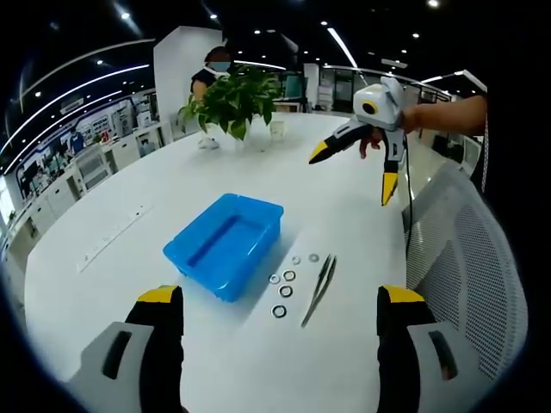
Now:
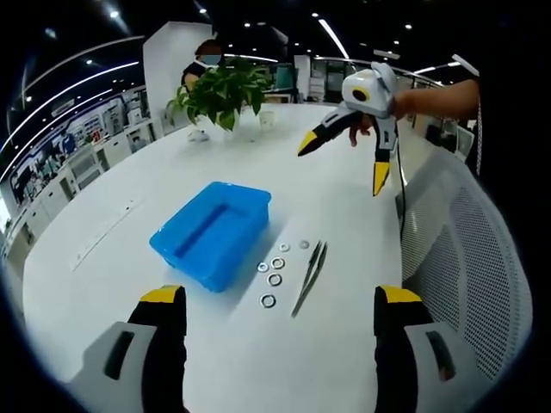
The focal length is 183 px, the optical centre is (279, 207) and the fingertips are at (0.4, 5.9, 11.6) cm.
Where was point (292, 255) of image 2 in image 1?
[302, 268]
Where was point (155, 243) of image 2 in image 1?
[168, 251]
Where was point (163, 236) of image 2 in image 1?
[176, 245]
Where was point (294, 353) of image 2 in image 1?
[302, 360]
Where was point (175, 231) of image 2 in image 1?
[188, 240]
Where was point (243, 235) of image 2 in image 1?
[255, 247]
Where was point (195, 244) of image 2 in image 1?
[206, 254]
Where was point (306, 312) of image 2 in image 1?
[315, 321]
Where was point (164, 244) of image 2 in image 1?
[178, 253]
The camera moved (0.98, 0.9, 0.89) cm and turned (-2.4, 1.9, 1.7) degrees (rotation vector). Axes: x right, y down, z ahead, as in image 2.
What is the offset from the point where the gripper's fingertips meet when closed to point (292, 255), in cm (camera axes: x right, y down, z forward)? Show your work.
Same point in image 1: (302, 268)
Lens distortion: small
Corrected for the turn = (302, 268) rotated by (2.4, -1.9, -1.7) degrees = (297, 259)
Parallax in x = 297 − 292 = 5 px, too small to triangulate
Depth by eye ≈ 25.3 cm
Right of the camera ≈ 1.8 cm
Down from the camera ≈ 6.9 cm
From the fingertips = (right, down, depth) − fingertips = (1.8, 6.9, 25.3) − (0.4, 5.9, 11.6) = (1.4, 1.0, 13.7) cm
Between the fingers? no
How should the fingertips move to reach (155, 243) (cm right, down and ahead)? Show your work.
Same point in image 1: (168, 251)
Lens distortion: too large to triangulate
Depth by eye ≈ 21.1 cm
Right of the camera ≈ -17.6 cm
Down from the camera ≈ 5.0 cm
From the fingertips = (right, down, depth) − fingertips = (-17.6, 5.0, 21.1) − (0.4, 5.9, 11.6) = (-18.0, -0.9, 9.5) cm
Between the fingers? no
